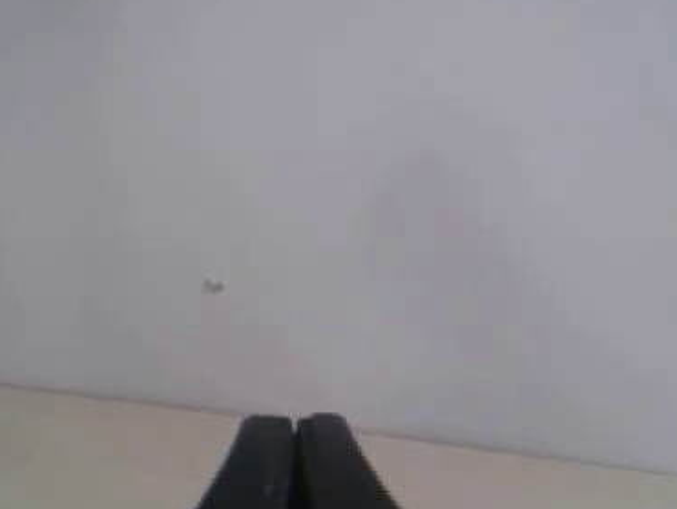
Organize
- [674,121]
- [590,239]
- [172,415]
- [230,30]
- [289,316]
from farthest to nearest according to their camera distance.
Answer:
[172,415], [289,316], [230,30], [590,239], [674,121]

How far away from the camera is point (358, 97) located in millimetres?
687

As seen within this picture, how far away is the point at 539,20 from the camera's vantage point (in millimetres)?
618

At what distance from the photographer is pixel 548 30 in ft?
2.025

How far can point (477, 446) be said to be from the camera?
2.424ft

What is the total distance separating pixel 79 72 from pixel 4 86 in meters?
0.089

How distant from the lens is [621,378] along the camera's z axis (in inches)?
26.57

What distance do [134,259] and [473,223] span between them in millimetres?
325

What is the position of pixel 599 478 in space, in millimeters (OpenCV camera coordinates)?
(190, 164, 680)

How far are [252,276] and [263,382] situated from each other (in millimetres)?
100

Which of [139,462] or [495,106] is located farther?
[139,462]

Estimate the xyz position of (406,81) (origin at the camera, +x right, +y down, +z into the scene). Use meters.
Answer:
(0.050, -0.129, 0.668)

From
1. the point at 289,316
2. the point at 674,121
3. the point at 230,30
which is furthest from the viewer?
the point at 289,316

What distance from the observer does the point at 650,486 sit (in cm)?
66.7

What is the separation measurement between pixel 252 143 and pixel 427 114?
0.503ft

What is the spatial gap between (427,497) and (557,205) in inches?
9.11

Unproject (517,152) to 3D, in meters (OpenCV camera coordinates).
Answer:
(0.127, -0.073, 0.651)

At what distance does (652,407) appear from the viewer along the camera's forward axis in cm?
67.2

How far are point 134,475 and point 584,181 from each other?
41.7 cm

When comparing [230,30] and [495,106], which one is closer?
[495,106]

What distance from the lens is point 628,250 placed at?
643 mm

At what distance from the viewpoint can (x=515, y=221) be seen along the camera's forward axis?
668 millimetres

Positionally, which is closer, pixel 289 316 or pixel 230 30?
pixel 230 30
